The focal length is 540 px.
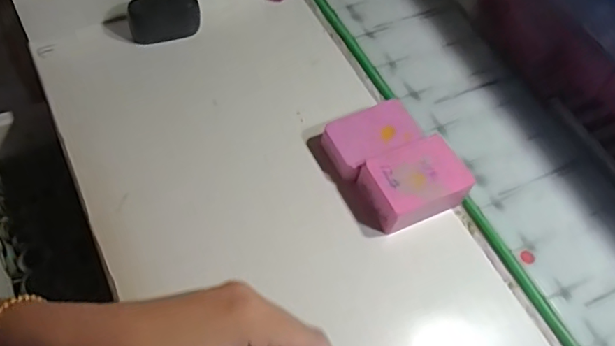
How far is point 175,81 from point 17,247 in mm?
214

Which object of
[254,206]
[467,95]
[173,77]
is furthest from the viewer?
[254,206]

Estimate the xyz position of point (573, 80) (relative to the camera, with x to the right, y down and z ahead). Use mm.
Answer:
(230, -80, 502)

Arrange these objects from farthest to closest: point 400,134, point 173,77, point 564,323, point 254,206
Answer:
1. point 254,206
2. point 173,77
3. point 400,134
4. point 564,323

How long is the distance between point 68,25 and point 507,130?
38.8 centimetres

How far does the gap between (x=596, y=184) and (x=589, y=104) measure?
0.277ft

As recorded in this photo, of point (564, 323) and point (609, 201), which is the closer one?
point (564, 323)

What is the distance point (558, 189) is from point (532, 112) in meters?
0.083

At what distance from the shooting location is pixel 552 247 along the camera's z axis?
407mm

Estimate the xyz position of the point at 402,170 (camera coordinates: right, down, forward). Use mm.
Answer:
(66, -1, 395)

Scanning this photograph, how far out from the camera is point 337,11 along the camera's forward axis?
51.8 centimetres

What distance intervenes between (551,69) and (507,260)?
0.664 ft

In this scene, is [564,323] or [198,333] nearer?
[198,333]

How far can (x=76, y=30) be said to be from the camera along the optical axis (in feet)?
1.563

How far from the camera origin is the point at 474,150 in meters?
0.447

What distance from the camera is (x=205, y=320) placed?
0.836 feet

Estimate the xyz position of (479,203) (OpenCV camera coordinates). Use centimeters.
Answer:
(12.6, 2.4, 41.7)

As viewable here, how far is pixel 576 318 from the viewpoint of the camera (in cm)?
38.1

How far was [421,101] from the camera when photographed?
0.469m

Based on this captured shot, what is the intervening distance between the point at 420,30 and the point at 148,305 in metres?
0.364

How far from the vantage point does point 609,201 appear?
443 millimetres

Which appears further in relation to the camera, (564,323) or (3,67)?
(3,67)

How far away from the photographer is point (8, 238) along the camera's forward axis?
1.492 ft
